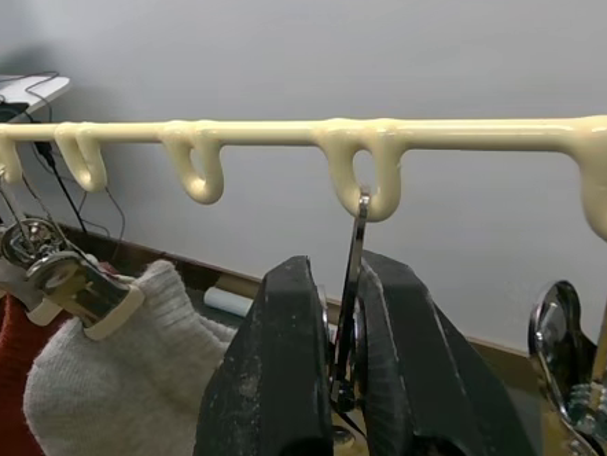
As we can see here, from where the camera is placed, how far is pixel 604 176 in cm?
9.2

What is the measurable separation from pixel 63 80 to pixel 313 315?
104.6 cm

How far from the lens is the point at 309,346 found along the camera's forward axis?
2.70 inches

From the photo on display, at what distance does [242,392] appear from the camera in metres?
0.067

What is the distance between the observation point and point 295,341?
0.070 meters

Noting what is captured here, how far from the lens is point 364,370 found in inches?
3.23

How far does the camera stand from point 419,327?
0.243 feet

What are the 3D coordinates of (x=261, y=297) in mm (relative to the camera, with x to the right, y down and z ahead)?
(-6, 10, 82)

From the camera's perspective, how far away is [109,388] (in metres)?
0.139

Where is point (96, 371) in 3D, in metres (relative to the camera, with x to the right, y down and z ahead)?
(-0.053, 0.037, 0.137)

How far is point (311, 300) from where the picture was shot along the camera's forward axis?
0.254 ft

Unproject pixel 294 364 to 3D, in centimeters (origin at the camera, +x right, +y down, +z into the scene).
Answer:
(-0.1, 1.7, 6.7)

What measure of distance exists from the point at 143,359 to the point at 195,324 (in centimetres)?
1.6

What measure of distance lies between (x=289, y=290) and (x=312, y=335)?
0.012 m

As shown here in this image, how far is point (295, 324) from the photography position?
7.2cm
